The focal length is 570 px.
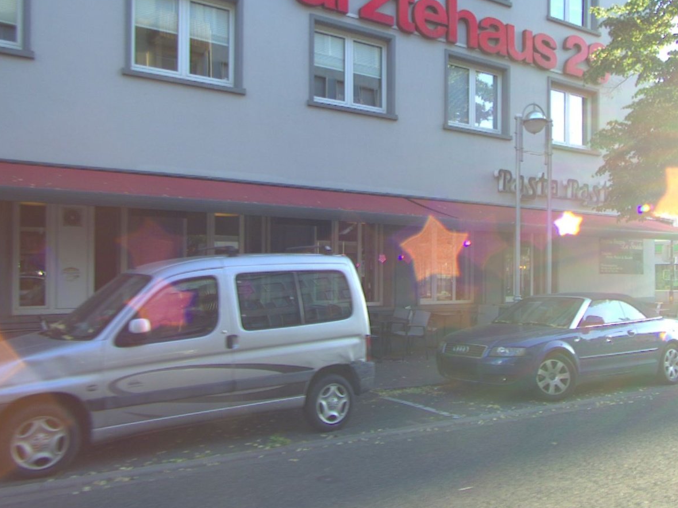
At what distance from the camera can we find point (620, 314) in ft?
27.6

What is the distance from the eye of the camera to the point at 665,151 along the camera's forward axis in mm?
11289

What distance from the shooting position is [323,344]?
18.6ft

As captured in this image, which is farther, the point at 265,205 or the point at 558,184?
the point at 558,184

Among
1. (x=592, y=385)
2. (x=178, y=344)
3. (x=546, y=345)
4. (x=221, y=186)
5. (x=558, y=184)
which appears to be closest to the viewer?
(x=178, y=344)

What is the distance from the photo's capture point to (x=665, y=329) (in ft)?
28.4

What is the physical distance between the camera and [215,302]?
523 centimetres

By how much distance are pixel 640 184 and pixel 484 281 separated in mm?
3786

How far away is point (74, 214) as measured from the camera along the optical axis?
29.0 feet

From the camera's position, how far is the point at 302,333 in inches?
218

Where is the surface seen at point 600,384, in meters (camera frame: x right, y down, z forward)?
(3.77, 1.81, 8.20)

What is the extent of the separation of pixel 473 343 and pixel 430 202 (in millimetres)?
4231

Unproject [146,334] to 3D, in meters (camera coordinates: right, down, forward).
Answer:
(-1.63, 0.65, 4.73)

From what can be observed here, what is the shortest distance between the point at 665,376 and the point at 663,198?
4.82 metres

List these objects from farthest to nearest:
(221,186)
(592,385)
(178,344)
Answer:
(221,186)
(592,385)
(178,344)

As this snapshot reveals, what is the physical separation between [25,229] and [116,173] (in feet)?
18.3

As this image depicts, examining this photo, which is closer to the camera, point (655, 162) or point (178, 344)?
point (178, 344)

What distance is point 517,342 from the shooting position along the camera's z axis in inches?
287

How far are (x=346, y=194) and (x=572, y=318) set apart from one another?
4.48 metres

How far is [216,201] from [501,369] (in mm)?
4358

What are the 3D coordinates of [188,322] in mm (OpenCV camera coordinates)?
(-1451, 635, 5422)

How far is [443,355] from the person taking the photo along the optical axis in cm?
780

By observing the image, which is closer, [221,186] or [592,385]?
[592,385]
